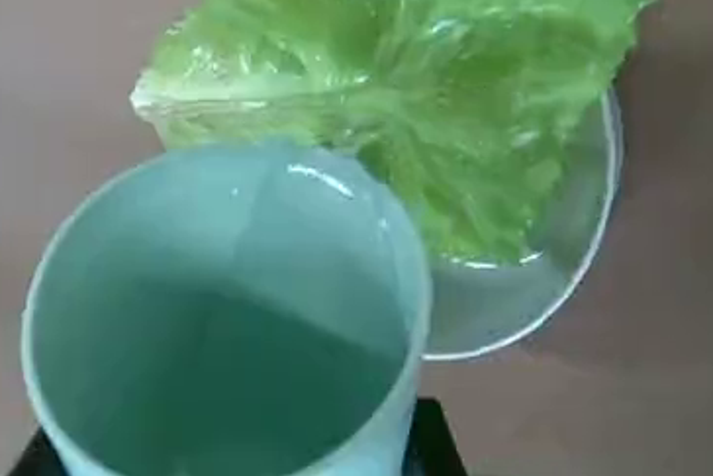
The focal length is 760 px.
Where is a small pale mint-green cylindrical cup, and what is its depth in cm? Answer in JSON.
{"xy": [228, 308], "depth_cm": 16.1}
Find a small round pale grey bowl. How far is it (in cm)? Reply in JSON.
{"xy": [490, 308], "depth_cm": 20.9}
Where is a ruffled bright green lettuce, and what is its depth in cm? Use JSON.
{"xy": [424, 16], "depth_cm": 19.7}
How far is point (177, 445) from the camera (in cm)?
16.9
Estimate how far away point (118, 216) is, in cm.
14.0
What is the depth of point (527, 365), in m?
0.247
